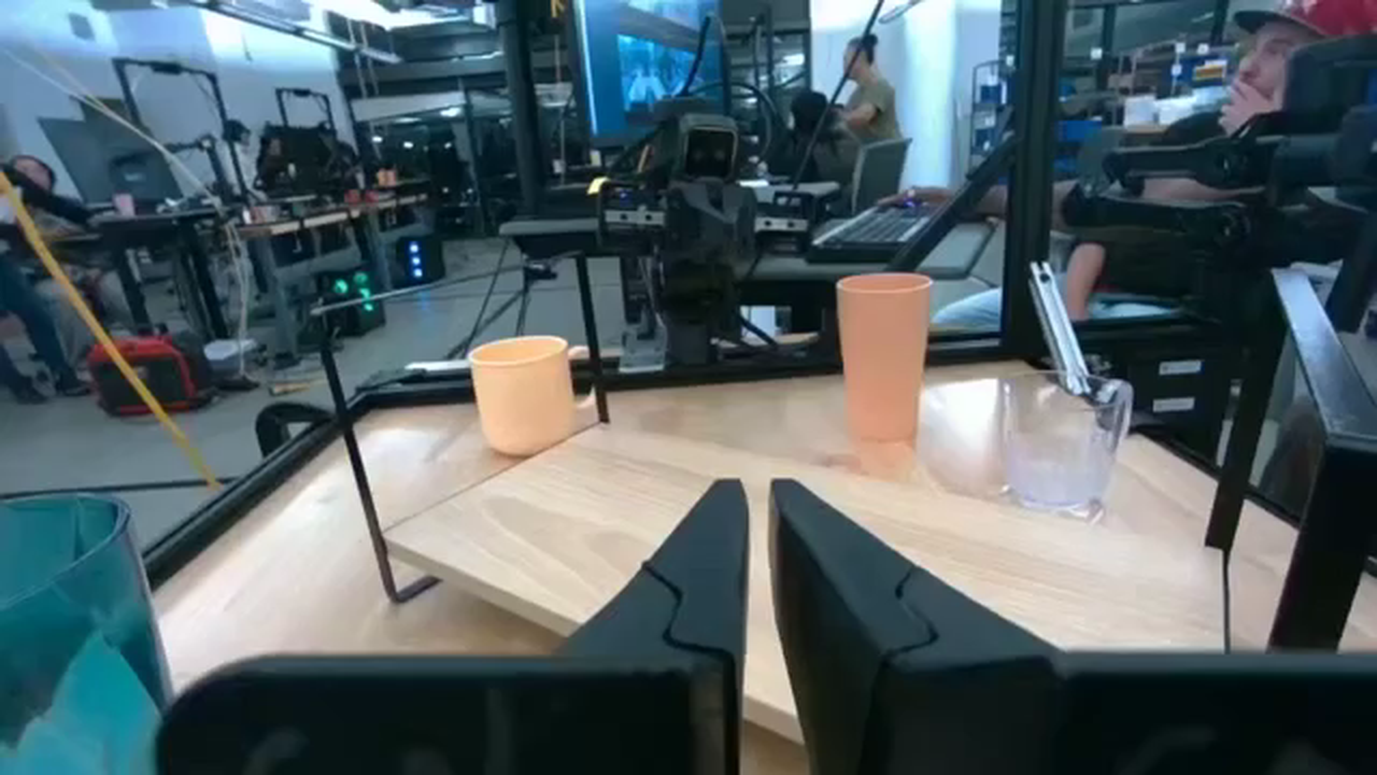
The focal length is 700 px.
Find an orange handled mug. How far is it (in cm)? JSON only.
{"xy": [519, 367], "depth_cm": 57.2}
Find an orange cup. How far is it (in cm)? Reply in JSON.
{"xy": [883, 300], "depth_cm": 53.9}
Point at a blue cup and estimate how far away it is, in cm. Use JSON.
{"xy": [82, 666], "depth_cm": 17.7}
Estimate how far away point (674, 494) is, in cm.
42.5
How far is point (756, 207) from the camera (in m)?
0.57
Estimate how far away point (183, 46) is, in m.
3.92
